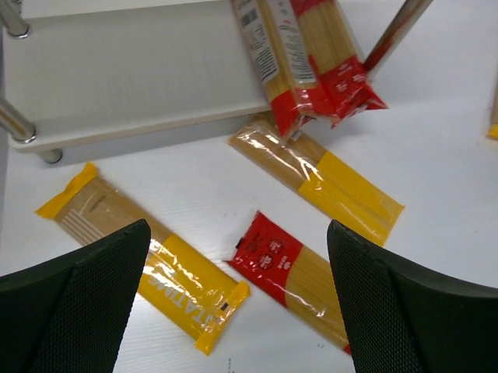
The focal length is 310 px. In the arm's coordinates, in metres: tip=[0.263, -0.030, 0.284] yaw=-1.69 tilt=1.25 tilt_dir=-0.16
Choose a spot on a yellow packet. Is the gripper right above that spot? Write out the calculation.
Yellow packet: at (303, 165)
Where the gripper would land: (216, 273)
Error right in the picture: about 0.118 m
Error up in the picture: about 0.155 m
Picture right, in the arm's axes = (cos(yaw), sin(yaw)) = (cos(-1.69), sin(-1.69)) = (-0.119, -0.993)
Picture up, in the arm's axes = (-sin(yaw), cos(yaw)) = (0.993, -0.119)
Move = error right * picture right + error up * picture up = 0.118 * (-0.119, -0.993) + 0.155 * (0.993, -0.119) = (0.140, -0.136) m
Target = tip + move = (0.263, -0.030) + (0.140, -0.136) = (0.403, -0.166) m
Length of the move = sqrt(0.140^2 + (-0.136)^2) = 0.195 m
Lined up (within 0.02 m)? 0.195 >= 0.02, so no
